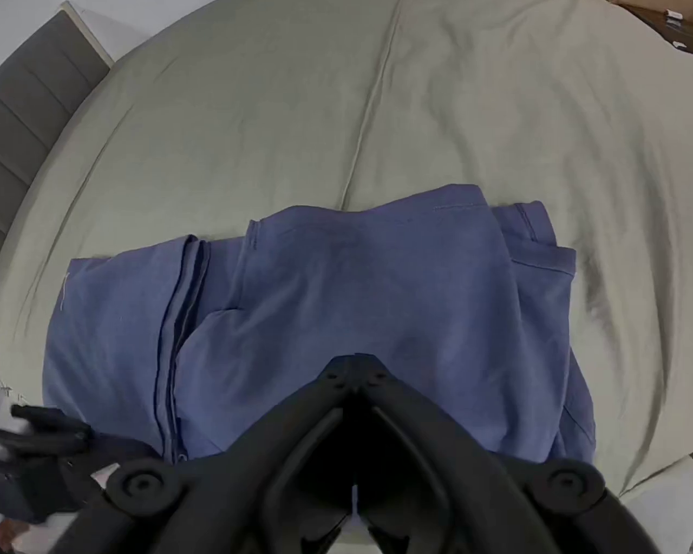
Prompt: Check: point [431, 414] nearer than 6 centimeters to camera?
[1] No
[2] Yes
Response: 1

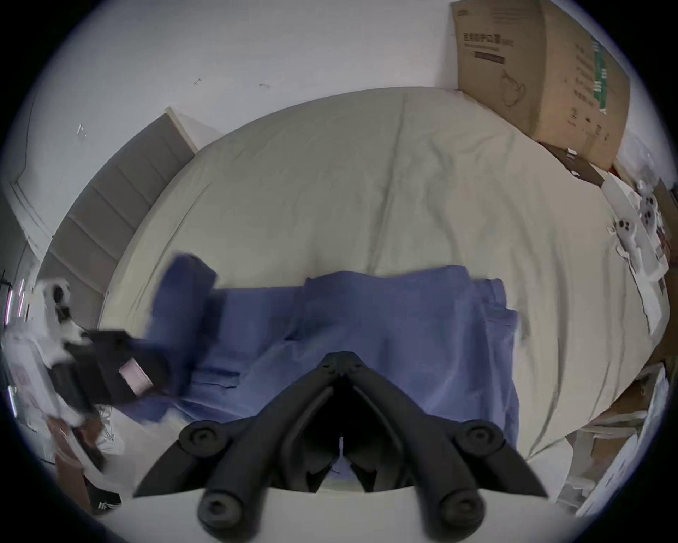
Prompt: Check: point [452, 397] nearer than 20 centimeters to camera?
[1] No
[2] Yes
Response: 2

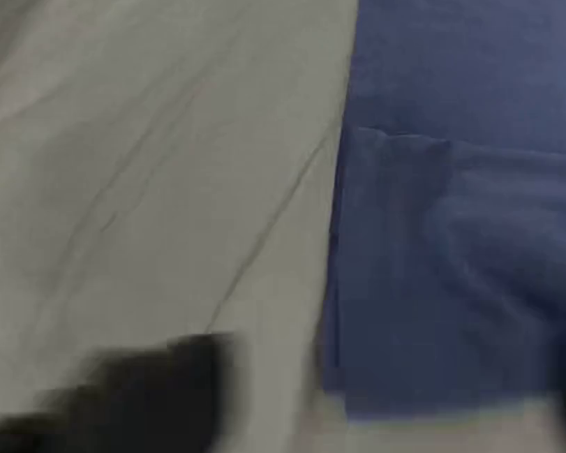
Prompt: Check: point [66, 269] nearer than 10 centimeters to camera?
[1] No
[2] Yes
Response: 1

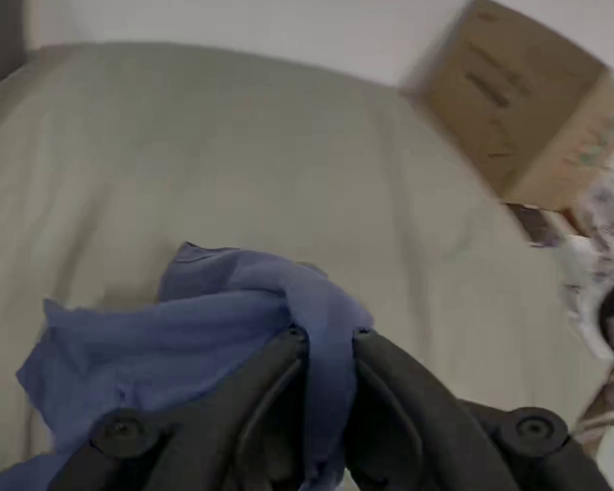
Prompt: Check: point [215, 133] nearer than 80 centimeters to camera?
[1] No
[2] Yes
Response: 2

